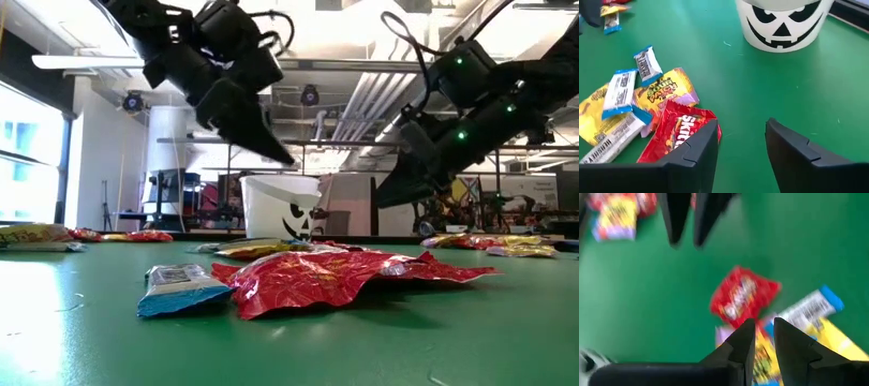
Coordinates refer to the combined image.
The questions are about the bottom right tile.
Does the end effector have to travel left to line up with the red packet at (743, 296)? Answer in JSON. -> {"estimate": true}
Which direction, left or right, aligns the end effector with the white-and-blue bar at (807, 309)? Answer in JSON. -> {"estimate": "right"}
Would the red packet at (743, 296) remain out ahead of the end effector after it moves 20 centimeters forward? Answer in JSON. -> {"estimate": false}
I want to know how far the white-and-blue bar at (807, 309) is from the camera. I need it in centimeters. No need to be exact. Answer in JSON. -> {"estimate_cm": 21}
